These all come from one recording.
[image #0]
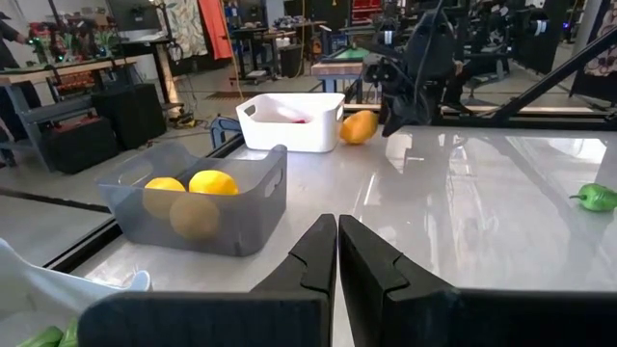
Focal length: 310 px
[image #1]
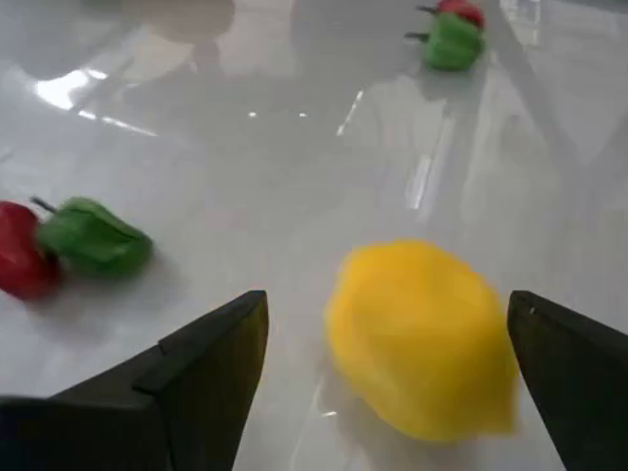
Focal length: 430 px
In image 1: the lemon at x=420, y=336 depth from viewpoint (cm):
11.1
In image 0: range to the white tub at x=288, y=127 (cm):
55.6
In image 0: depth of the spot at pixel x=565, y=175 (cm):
44.4
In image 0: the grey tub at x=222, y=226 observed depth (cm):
31.9
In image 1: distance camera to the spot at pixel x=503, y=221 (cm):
19.7
